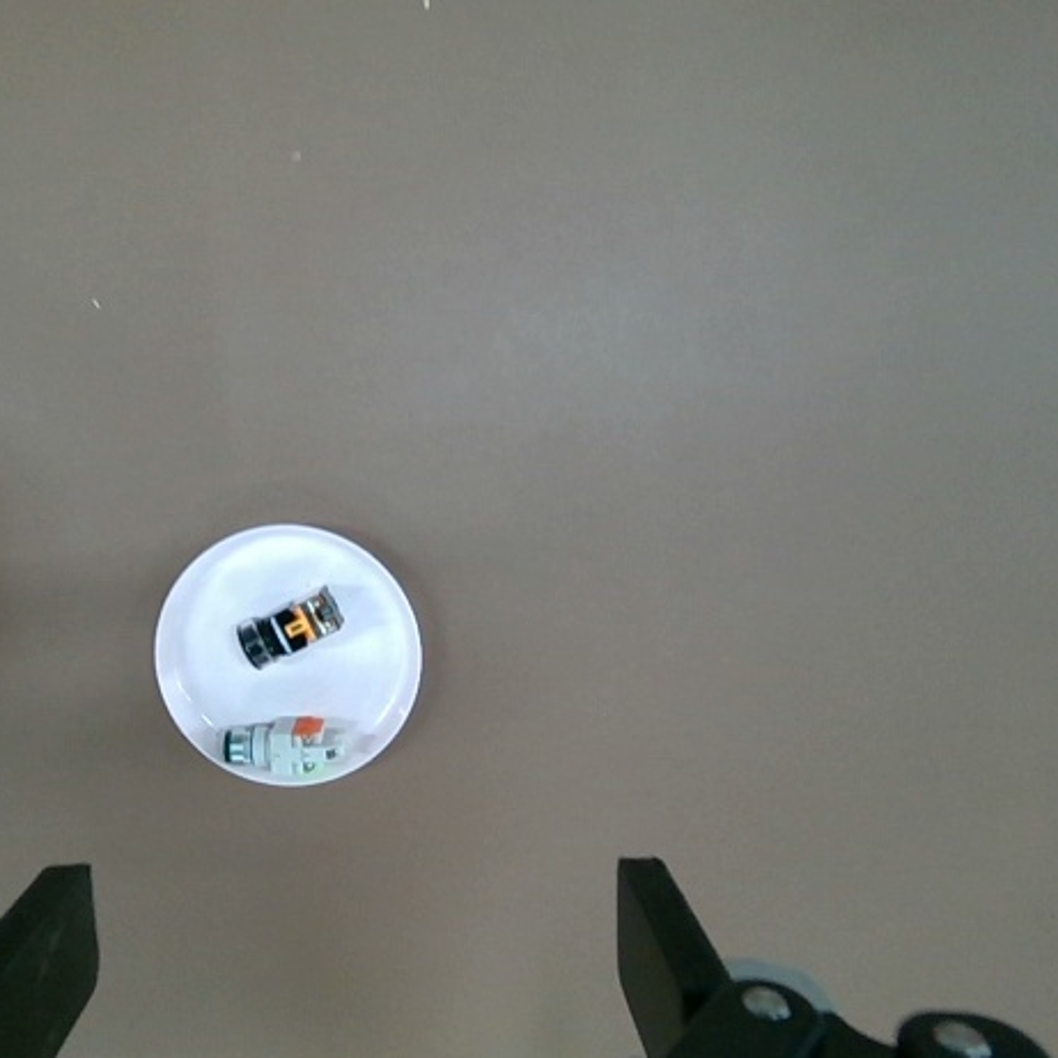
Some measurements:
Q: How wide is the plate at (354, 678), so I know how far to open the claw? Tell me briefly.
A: About 185 millimeters.
